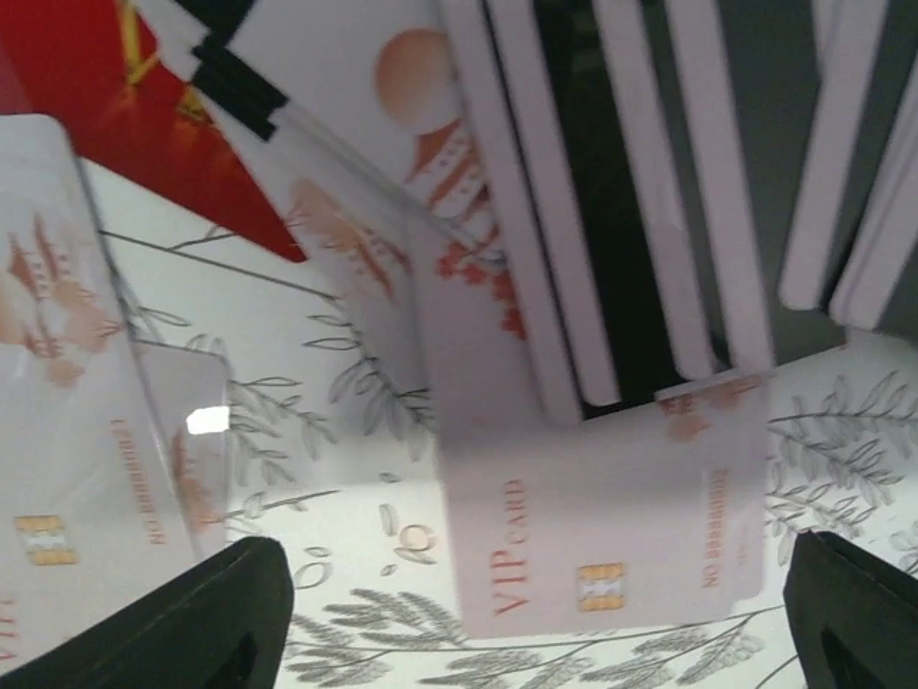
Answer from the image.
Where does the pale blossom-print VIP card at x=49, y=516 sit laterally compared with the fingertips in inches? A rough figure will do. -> left by 4 inches
